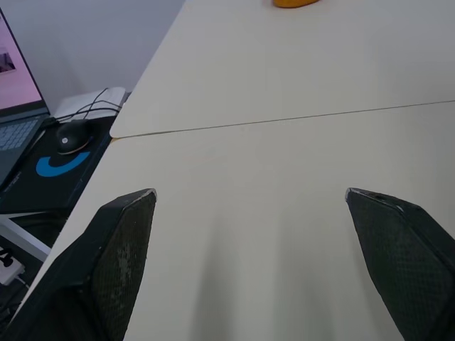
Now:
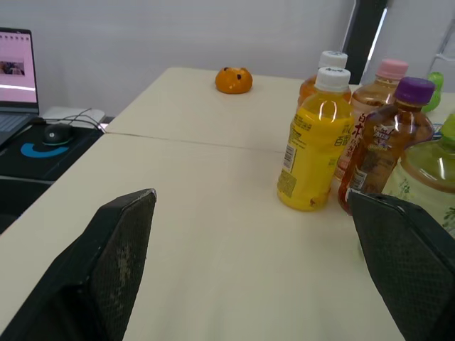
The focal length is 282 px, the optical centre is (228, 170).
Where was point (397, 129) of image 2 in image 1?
out of view
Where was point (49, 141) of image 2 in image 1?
[65, 149]
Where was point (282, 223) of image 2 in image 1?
out of view
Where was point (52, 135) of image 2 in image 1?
[65, 141]
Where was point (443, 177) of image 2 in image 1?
out of view
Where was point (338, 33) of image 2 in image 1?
out of view
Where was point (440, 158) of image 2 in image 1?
out of view
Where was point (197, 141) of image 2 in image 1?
[282, 110]
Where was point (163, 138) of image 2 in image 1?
[217, 122]
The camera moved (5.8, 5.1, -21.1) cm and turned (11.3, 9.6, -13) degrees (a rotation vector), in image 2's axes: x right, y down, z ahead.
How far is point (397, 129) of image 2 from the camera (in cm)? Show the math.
In image 1: out of view, so can't triangulate
Depth by eye ≈ 26.0 cm
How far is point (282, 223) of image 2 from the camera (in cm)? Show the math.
In image 1: out of view, so can't triangulate
Depth by eye ≈ 31.2 cm
